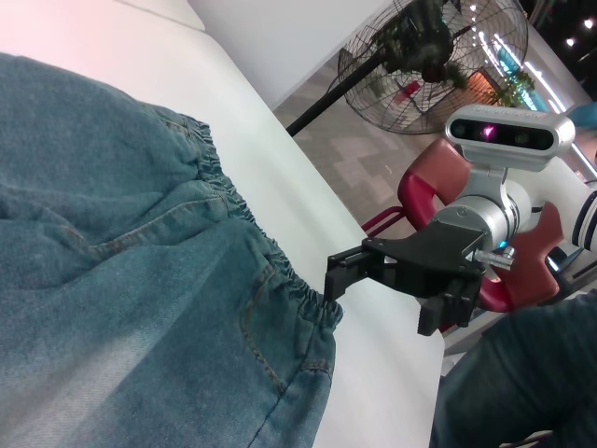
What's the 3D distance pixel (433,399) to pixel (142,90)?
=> 440mm.
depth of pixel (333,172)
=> 2586mm.
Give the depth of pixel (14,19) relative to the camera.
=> 447mm.
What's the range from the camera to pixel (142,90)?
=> 549mm.
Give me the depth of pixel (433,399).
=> 617mm.
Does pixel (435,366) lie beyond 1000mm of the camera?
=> Nope.
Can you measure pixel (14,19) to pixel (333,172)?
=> 2178mm.
